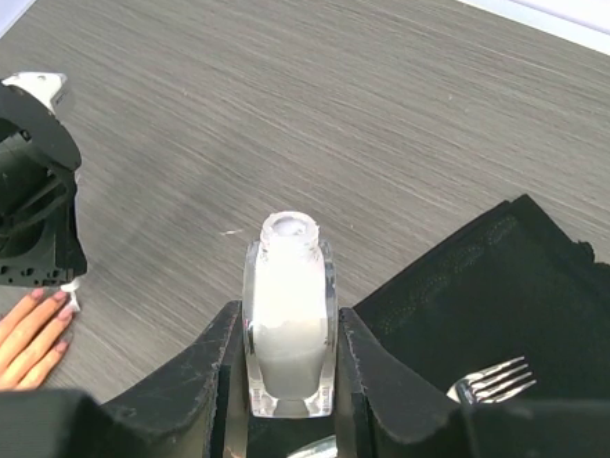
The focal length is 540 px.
Input: depth from camera for the spot at pixel (29, 172)
Tell me briefly.
Output: Somewhere near 28.9cm.
Input: Depth to the spot at pixel (526, 276), please. Tell me briefly.
Output: I'd estimate 42.7cm.
Input: Depth estimate for the spot at pixel (39, 159), please. Tell me briefly.
Output: 28.5cm, roughly.
Input: Has the spot at pixel (11, 64) got more than 30cm of space between it and the camera? Return a boolean.
Output: True
